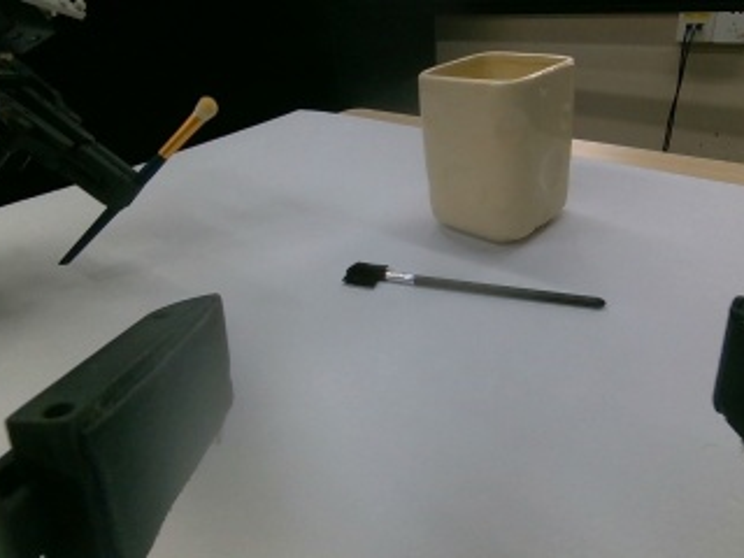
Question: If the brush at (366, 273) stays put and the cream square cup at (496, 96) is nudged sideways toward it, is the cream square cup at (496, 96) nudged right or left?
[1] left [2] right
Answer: 1

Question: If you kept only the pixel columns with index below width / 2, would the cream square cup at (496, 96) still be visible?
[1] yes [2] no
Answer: 2

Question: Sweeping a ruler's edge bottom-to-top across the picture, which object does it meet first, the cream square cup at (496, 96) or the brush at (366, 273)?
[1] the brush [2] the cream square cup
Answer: 1

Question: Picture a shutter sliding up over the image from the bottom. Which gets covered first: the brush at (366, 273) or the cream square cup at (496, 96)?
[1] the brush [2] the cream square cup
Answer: 1

